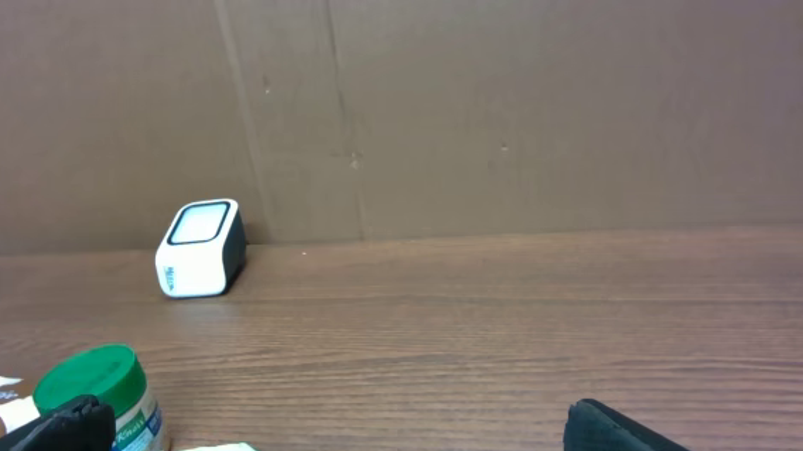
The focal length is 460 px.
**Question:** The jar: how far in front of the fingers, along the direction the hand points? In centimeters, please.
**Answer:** 17.3 centimeters

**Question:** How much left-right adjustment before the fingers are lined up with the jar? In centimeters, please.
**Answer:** left: 16.7 centimeters

